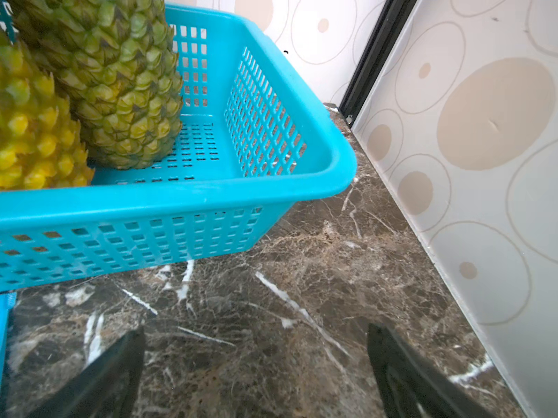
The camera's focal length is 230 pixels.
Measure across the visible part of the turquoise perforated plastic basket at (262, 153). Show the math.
Actual span ~ 24.0 cm
Edges: (10, 289), (293, 68)
Span in pixels = sqrt((293 - 10)**2 + (289 - 68)**2) = 359 px
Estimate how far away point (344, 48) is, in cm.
39.8
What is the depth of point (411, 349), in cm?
17.7
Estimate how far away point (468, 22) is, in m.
0.267
